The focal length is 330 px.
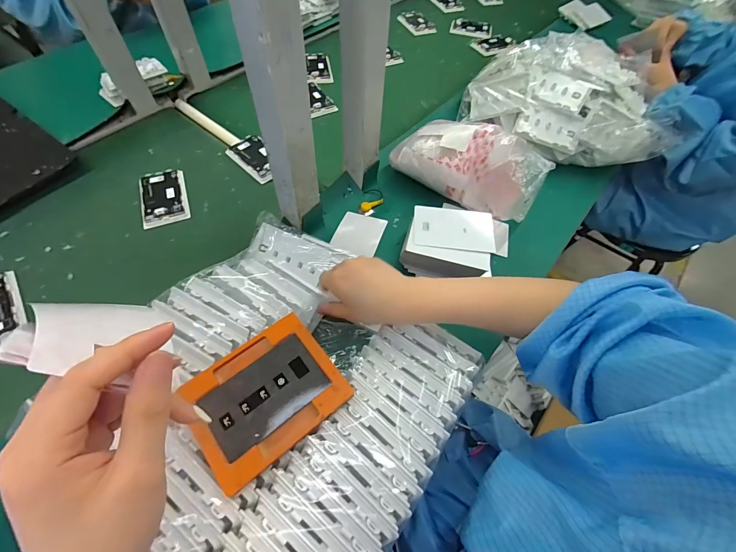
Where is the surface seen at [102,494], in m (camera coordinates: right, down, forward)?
(-0.110, 0.091, 0.139)

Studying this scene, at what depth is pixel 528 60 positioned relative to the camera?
0.50m

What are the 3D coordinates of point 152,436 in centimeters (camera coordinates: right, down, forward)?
(-9.9, 7.4, 15.3)

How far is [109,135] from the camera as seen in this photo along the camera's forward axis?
554 millimetres

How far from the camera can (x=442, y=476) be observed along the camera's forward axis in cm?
43.7

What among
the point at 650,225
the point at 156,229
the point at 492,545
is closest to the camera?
the point at 492,545

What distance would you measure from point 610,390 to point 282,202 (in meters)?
0.39

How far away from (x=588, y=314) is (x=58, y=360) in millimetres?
349

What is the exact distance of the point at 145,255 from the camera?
0.47 meters

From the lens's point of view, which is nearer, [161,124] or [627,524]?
[627,524]

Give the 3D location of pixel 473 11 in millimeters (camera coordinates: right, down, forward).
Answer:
(238, -598, 755)

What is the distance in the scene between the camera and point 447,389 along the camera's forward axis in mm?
336

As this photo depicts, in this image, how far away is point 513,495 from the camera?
254 mm

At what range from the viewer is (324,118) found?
2.032 feet

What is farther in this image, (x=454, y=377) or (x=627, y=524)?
(x=454, y=377)

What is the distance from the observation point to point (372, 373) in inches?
13.44

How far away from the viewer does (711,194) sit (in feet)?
1.80

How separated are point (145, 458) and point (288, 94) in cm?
29.4

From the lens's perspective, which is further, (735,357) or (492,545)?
(492,545)

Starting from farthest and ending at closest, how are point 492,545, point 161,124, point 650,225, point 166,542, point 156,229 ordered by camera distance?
1. point 650,225
2. point 161,124
3. point 156,229
4. point 166,542
5. point 492,545

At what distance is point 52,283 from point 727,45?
104.8 centimetres

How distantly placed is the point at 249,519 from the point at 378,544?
0.11 m

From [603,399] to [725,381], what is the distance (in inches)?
3.60
